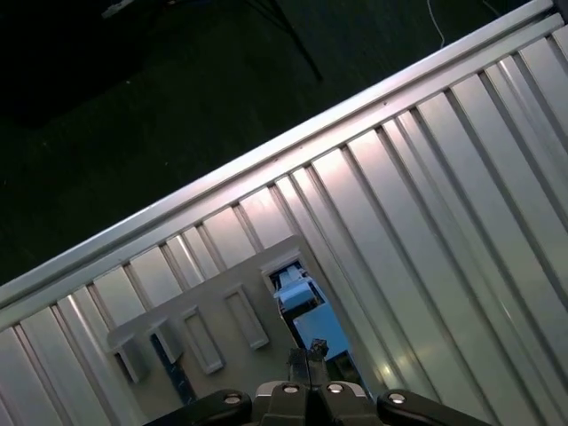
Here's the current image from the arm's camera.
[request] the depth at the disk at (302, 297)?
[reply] about 0.184 m
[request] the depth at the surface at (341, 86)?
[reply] about 1.176 m
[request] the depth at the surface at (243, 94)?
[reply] about 1.163 m
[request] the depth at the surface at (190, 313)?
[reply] about 0.316 m
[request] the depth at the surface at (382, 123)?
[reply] about 0.344 m
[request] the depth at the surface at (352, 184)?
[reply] about 0.341 m
